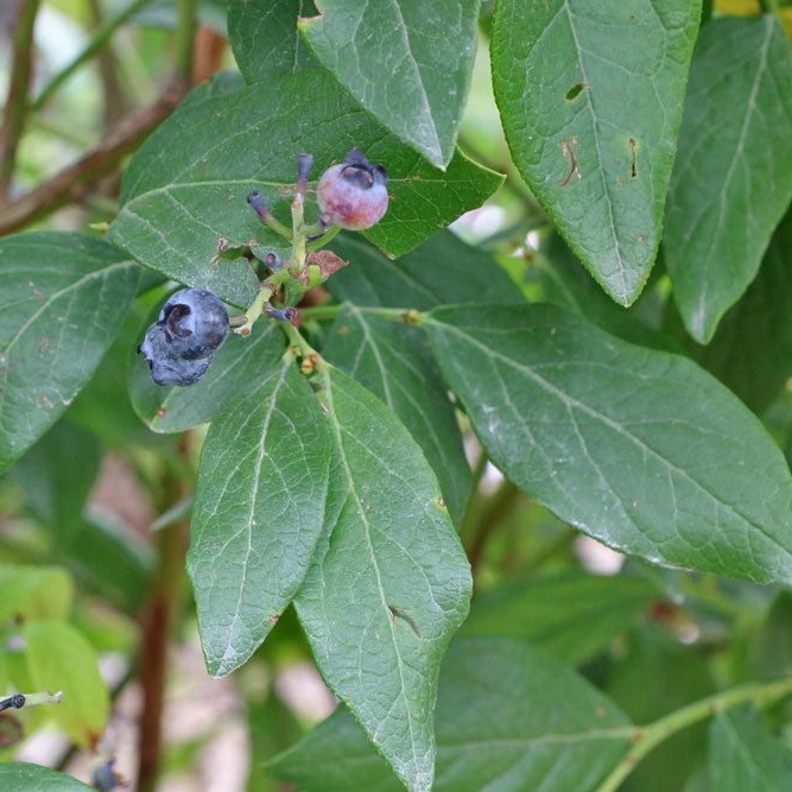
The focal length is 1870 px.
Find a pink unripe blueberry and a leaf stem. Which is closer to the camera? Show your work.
Pink unripe blueberry: pixel (354, 192), depth ≈ 22.2 cm
Leaf stem: pixel (363, 309), depth ≈ 26.1 cm
Comparison: 22.2 < 26.1
Closer to the camera: pink unripe blueberry
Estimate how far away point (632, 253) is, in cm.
22.9
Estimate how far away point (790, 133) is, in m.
0.265
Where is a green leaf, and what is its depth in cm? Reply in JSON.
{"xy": [263, 157], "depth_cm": 23.7}
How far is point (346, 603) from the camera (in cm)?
22.9
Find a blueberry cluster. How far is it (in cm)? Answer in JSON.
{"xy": [203, 308], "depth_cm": 22.8}
